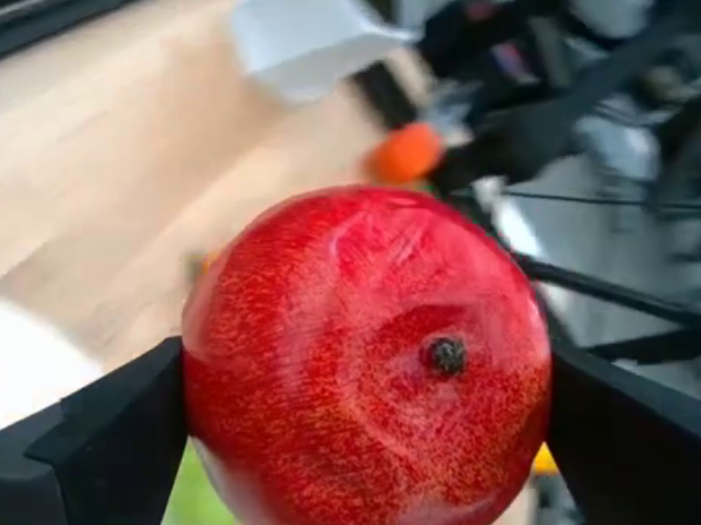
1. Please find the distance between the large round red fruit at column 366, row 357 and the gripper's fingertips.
About 3.2 centimeters from the large round red fruit at column 366, row 357.
